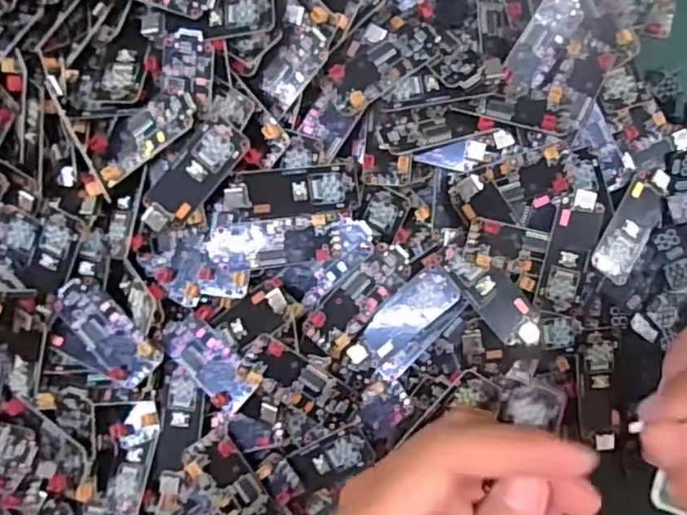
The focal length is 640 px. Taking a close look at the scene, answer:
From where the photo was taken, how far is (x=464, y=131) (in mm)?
252

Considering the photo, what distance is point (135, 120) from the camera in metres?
0.262

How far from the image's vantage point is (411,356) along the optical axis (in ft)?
0.878

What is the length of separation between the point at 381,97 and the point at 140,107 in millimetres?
93

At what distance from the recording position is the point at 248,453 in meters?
0.286

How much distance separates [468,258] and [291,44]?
0.110m

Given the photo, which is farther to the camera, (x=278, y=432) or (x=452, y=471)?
(x=278, y=432)

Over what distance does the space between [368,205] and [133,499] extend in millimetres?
151

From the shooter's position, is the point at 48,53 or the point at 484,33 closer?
the point at 484,33

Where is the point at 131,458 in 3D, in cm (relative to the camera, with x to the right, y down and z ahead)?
(-8.4, 8.1, 28.7)

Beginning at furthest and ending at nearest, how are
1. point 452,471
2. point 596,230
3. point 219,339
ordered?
point 219,339 → point 596,230 → point 452,471

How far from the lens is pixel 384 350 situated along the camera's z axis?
26.9cm

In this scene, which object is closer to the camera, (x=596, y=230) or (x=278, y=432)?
(x=596, y=230)

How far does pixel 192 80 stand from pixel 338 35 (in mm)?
59

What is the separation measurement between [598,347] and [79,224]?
0.722ft

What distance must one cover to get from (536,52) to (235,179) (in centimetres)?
13.4

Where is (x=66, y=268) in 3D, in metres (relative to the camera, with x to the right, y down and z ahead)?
(-0.111, 0.003, 0.286)

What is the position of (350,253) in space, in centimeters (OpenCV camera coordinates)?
(0.5, -0.2, 26.5)

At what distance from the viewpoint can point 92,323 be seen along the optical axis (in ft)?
0.929

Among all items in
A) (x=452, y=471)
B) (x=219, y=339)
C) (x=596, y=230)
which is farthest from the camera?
(x=219, y=339)

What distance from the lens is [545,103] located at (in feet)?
0.818

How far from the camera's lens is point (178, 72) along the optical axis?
255 mm

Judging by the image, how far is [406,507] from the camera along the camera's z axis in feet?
0.631
